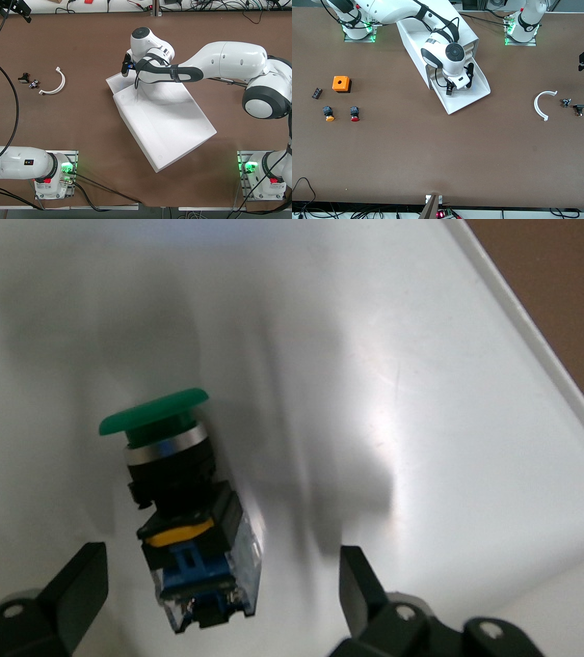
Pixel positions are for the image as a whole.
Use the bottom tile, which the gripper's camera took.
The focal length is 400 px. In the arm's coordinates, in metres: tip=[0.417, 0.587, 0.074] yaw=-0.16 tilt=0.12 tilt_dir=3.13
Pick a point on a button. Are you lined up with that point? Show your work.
Button: at (178, 501)
Where the gripper would land: (227, 555)
Gap right in the picture ≈ -0.012 m
Gap up in the picture ≈ 0.032 m
Picture right, in the arm's axes = (cos(yaw), sin(yaw)) = (cos(-0.16), sin(-0.16)) = (0.987, -0.159)
Picture up, in the arm's axes = (-sin(yaw), cos(yaw)) = (0.159, 0.987)
Move = gap right × picture right + gap up × picture up = -0.012 × (0.987, -0.159) + 0.032 × (0.159, 0.987) = (-0.007, 0.033) m
Goal = tip + move = (0.417, 0.587) + (-0.007, 0.033) = (0.410, 0.620) m
Distance to move = √((-0.007)² + 0.033²) = 0.034 m
Lined up (within 0.02 m)? 0.034 ≥ 0.02, so no
